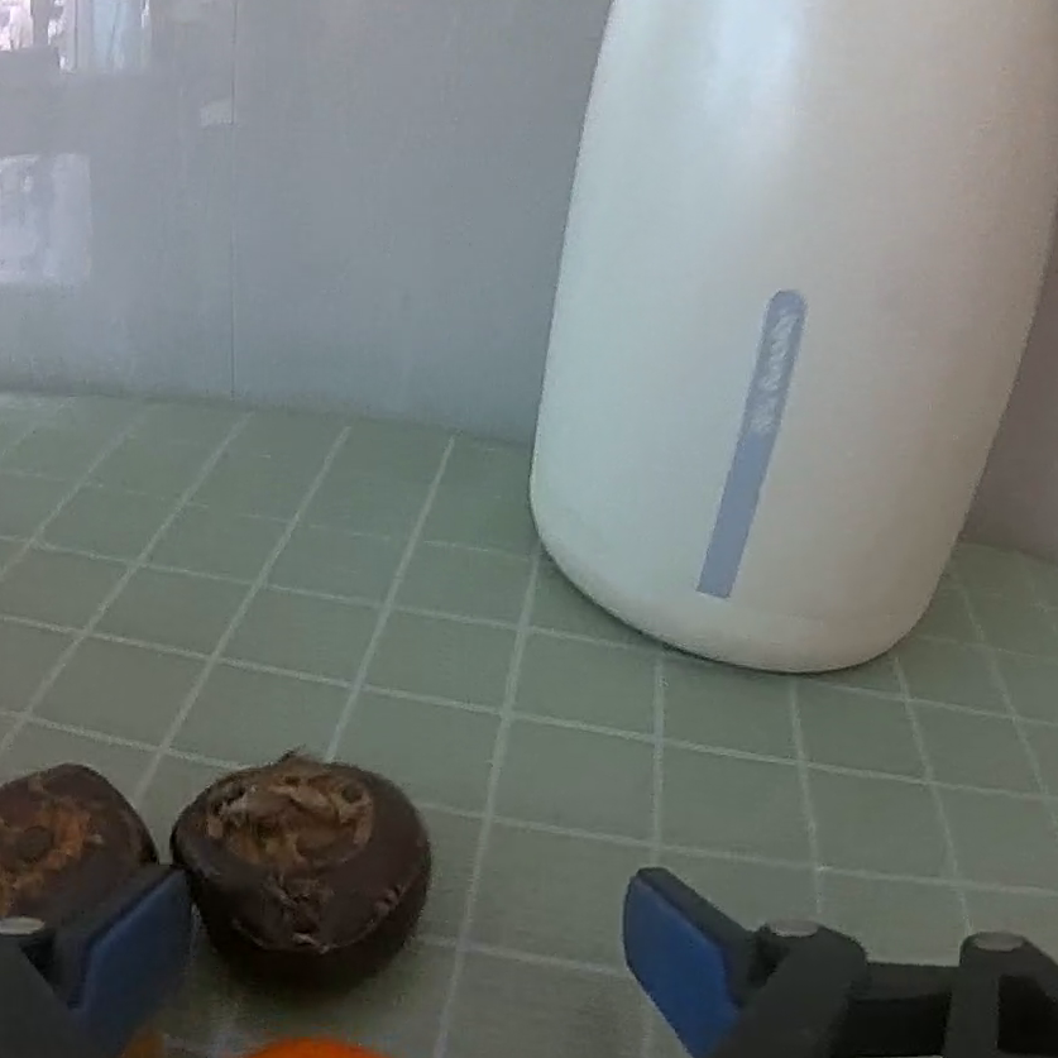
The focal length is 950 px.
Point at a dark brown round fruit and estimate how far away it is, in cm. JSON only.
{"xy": [309, 861], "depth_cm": 15.4}
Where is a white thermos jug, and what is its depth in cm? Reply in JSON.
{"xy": [822, 153], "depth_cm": 16.4}
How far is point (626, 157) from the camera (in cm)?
19.4
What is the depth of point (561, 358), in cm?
24.1
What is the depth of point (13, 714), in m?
0.21
